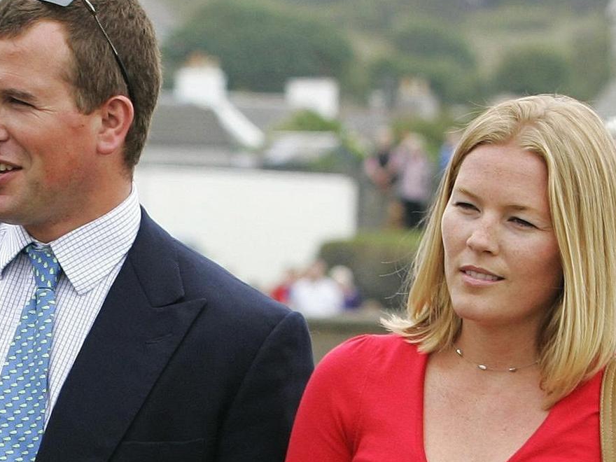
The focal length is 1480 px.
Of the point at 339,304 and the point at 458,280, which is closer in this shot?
the point at 458,280

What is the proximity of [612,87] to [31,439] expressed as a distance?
84.7ft

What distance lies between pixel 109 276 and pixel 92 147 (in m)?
0.30

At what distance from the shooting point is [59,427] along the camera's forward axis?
310 cm

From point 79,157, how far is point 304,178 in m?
32.6

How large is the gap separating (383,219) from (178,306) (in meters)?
26.9

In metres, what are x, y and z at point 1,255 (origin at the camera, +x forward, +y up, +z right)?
(3.35, -0.06, -0.70)

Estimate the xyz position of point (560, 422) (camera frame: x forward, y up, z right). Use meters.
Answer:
(3.10, -0.40, 0.52)

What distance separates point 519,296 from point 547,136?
0.35m

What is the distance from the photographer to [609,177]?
10.4 ft

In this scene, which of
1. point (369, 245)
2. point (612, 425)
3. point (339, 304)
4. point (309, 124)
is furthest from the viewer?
point (309, 124)

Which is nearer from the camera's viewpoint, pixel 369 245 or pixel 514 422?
pixel 514 422

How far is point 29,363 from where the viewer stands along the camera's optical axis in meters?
3.18

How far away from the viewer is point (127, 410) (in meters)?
3.14

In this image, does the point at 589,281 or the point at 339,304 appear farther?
the point at 339,304

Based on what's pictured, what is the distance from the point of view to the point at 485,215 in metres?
3.18

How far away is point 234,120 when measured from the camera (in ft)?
214

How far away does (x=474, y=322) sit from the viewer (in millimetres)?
3259

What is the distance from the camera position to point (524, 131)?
320 centimetres

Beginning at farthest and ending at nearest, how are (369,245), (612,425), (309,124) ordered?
1. (309,124)
2. (369,245)
3. (612,425)

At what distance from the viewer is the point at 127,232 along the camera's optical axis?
337 centimetres

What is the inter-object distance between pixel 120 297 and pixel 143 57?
54 centimetres

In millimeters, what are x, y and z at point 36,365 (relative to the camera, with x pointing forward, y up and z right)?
(3175, -291, -585)
